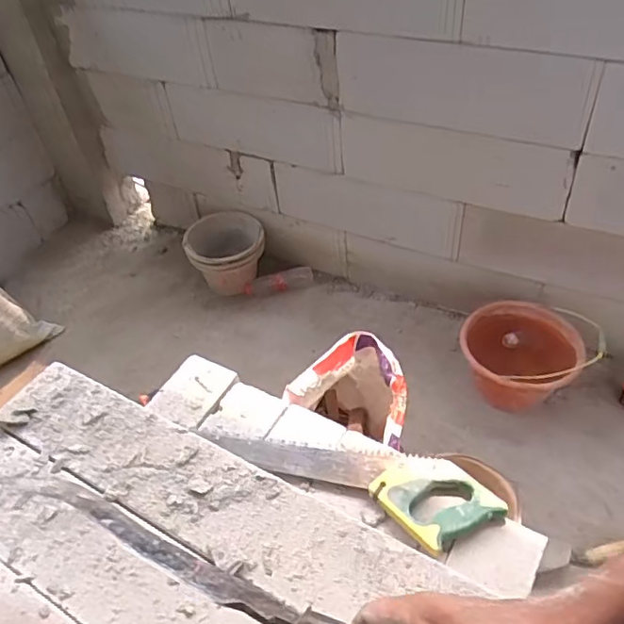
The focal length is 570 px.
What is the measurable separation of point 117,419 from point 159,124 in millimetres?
1384

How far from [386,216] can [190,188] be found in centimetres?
73.3

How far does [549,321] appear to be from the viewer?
1.484 meters

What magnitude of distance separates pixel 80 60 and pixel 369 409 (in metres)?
1.353

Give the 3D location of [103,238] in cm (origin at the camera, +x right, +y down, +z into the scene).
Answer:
(-80.6, -28.2, 219.2)

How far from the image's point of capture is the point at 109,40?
62.20 inches

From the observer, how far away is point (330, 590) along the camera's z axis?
0.500 meters

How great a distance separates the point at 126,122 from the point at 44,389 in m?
1.397

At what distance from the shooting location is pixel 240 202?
6.224 feet

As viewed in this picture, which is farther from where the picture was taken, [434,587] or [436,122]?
[436,122]

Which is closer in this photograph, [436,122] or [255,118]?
[436,122]

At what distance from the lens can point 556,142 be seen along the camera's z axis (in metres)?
1.248

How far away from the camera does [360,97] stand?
1402mm

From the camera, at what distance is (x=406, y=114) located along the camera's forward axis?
4.437 feet

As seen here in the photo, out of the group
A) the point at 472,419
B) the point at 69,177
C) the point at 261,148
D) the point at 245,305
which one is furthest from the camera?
the point at 69,177

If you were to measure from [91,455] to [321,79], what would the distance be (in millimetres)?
1121

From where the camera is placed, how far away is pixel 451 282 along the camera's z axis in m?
1.693

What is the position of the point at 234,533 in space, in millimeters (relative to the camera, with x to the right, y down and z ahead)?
(-74, 211, 543)

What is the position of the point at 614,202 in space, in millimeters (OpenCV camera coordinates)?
(672, -244, 1264)

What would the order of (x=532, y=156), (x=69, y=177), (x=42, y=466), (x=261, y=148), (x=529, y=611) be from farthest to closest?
(x=69, y=177)
(x=261, y=148)
(x=532, y=156)
(x=42, y=466)
(x=529, y=611)

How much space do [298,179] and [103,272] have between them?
2.577 feet

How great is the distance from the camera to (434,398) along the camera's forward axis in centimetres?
155.9

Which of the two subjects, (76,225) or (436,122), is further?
(76,225)
